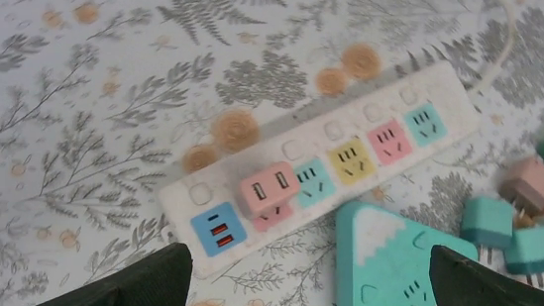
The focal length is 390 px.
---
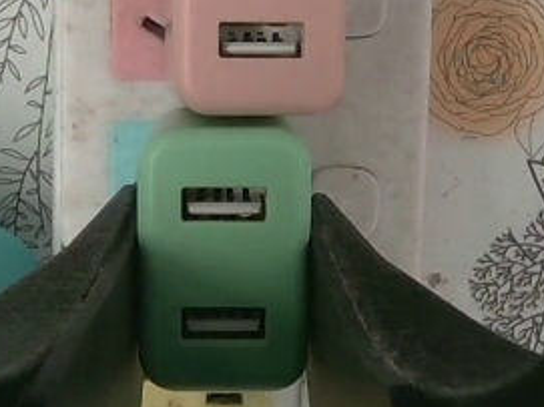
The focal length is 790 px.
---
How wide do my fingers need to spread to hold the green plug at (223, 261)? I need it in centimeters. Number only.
2.4
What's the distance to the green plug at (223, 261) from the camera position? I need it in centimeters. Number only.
11.6
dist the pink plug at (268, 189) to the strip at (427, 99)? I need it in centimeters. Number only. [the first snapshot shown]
19.2
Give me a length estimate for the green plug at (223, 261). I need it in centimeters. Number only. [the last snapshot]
3.9
